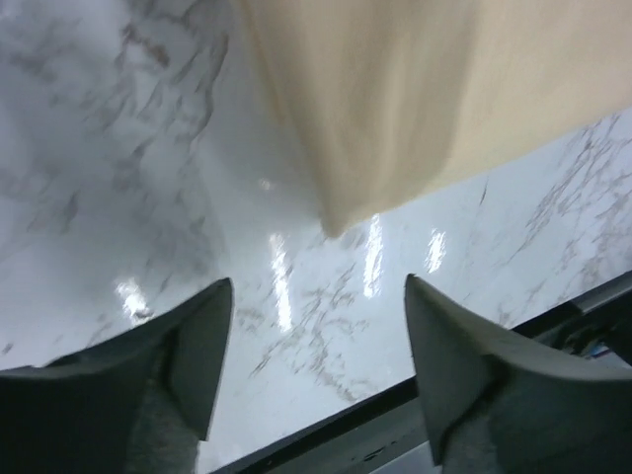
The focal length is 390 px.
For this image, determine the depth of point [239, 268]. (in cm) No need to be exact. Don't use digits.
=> Sixteen centimetres.
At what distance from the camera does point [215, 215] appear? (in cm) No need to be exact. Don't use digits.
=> Fourteen centimetres.
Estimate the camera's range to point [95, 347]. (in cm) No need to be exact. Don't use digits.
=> Nine centimetres.
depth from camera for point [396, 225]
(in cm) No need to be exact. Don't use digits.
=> Nineteen centimetres.
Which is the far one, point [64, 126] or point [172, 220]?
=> Point [172, 220].
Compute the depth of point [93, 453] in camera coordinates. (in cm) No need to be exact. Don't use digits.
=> Seven centimetres.
